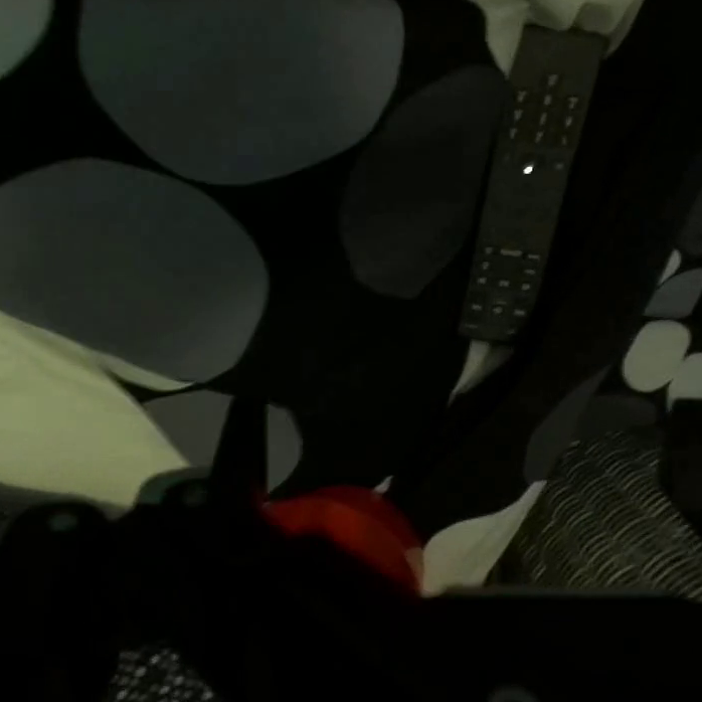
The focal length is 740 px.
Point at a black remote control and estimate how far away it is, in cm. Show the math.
Location: (561, 54)
Opposite edges: (480, 339), (566, 31)
Apparent span = √((566 - 480)² + (339 - 31)²) = 320 px
Physical span ≈ 15.7 cm
Distance from the camera = focal length · physical span / apparent span = 740 · 15.7 / 320 = 36.3 cm
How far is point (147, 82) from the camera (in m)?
0.277
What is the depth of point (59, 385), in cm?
44.8
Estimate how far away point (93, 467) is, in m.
0.482
